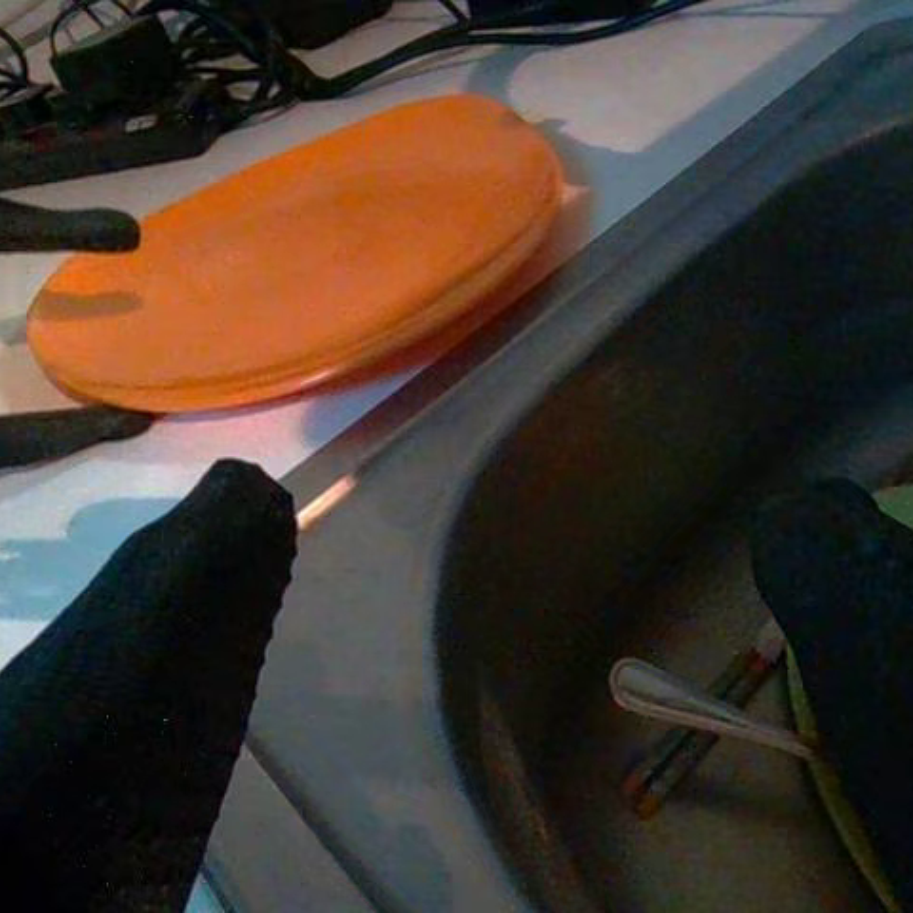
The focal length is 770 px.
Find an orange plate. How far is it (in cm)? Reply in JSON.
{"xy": [307, 267], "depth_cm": 31.9}
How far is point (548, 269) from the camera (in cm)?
28.8
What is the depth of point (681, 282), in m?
0.27
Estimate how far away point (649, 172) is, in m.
0.33
